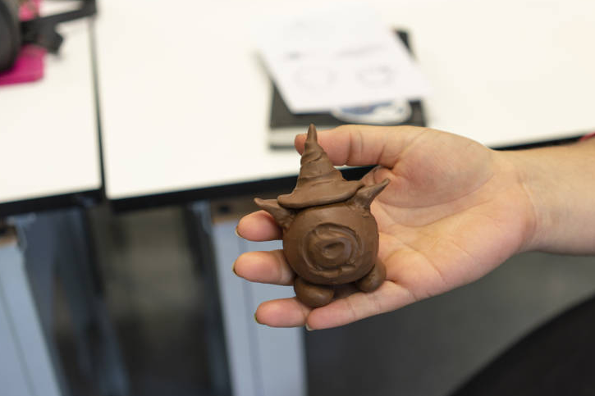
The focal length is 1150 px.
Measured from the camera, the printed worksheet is 4.6 feet away.
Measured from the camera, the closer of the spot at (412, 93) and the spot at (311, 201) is the spot at (311, 201).
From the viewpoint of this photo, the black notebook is 4.2 feet away.
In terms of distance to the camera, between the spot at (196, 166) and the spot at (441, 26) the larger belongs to the spot at (441, 26).
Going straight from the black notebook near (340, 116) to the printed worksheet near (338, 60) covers 0.5 feet.
